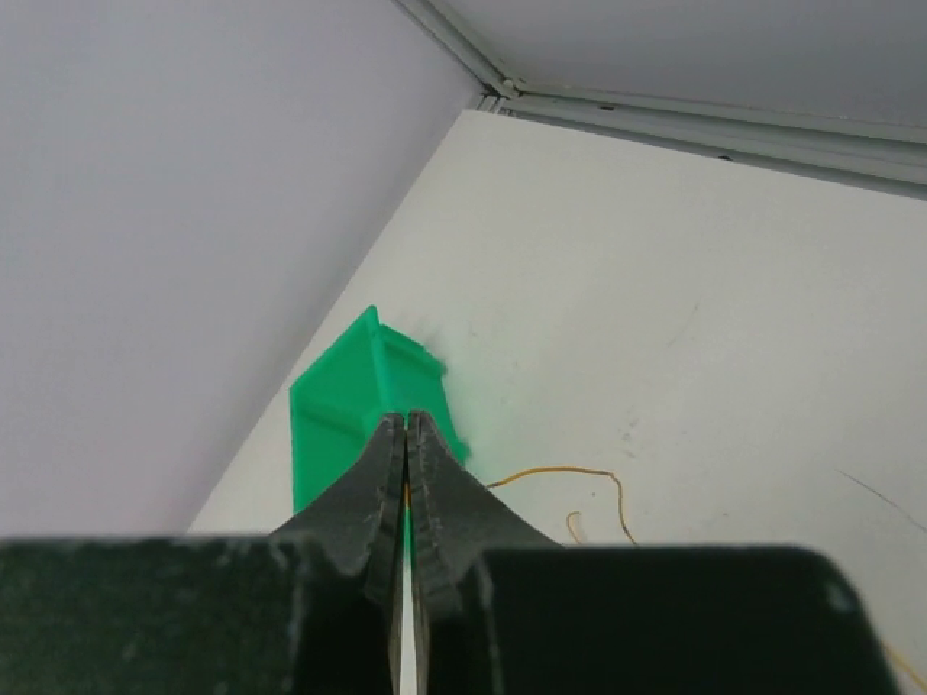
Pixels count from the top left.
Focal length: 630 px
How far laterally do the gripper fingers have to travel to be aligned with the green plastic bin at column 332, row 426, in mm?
Left 70 mm.

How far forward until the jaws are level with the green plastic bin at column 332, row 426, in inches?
About 8.8 in.

